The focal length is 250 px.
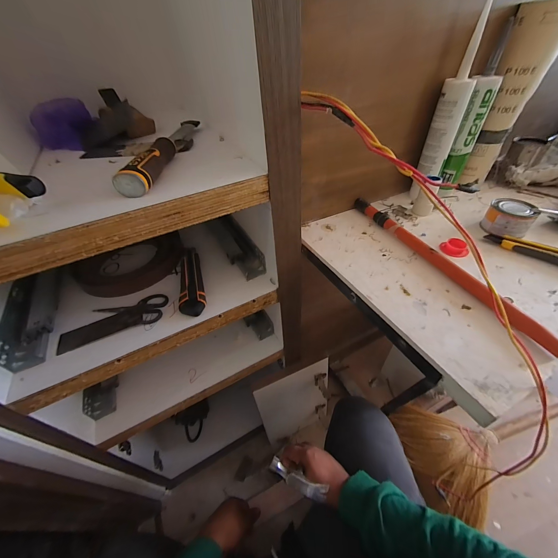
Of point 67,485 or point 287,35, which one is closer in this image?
point 287,35

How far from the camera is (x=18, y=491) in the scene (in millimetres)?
419

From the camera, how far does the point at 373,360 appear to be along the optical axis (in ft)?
3.511

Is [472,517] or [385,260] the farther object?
[472,517]

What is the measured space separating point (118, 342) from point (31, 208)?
231mm

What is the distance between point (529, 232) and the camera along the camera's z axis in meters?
0.487

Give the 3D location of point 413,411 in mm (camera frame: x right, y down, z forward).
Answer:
(421, 412, 795)

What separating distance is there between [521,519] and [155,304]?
3.230 feet

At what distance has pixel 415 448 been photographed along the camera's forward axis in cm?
70.8

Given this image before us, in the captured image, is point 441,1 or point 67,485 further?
point 67,485

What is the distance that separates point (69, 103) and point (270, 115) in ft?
1.453

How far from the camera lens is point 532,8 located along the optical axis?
16.76 inches

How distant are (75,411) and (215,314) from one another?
36.3cm

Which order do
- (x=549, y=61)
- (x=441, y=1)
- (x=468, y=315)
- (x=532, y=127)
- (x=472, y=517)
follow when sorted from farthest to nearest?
(x=532, y=127)
(x=472, y=517)
(x=549, y=61)
(x=441, y=1)
(x=468, y=315)

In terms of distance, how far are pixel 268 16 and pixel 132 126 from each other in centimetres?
32.5

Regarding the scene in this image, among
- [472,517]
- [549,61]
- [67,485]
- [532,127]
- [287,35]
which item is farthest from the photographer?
[532,127]

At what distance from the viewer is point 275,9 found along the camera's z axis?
23.3 cm

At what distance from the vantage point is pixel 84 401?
20.75 inches

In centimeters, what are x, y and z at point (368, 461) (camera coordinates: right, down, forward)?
(17.4, 35.4, 49.4)

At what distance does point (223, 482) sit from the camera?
863 millimetres

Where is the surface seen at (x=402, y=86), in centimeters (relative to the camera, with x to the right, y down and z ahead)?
(21.3, -33.2, 43.9)

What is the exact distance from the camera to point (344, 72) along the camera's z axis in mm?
378

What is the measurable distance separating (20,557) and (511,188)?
131.8 centimetres
